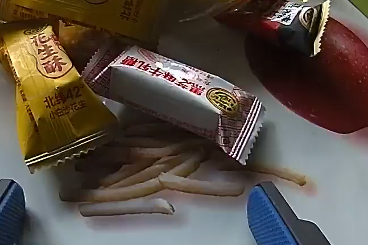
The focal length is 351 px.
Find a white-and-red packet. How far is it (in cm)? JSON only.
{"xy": [182, 100], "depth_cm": 12.5}
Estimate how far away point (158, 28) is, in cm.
15.4
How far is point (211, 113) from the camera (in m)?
0.122
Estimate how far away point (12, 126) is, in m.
0.138
